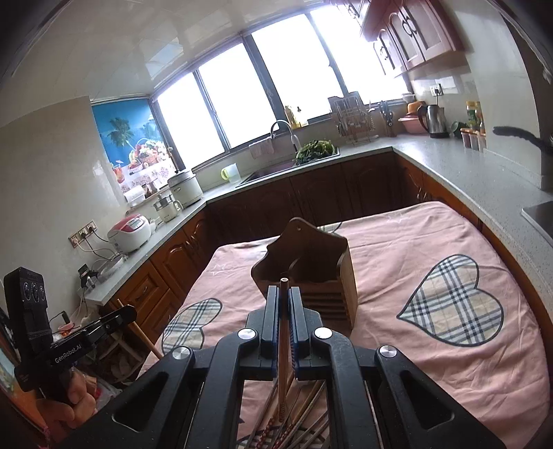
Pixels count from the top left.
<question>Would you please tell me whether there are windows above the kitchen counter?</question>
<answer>Yes, there is a row of bright windows above the counter.</answer>
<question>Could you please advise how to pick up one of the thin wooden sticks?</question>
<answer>Grip it gently around the middle and lift slowly so it doesn't snap or disturb the others.</answer>
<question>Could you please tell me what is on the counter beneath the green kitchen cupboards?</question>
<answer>The cupboards are brown, not green.</answer>
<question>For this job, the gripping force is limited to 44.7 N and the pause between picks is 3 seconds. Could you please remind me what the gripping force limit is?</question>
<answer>The gripping force limit is 44.7 N.</answer>
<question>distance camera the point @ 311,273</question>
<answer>Approximately 0.33m</answer>
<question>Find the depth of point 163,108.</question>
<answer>Approximately 1.97m</answer>
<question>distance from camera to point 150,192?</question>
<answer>Approximately 1.74m</answer>
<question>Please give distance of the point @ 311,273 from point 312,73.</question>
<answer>Approximately 2.02m</answer>
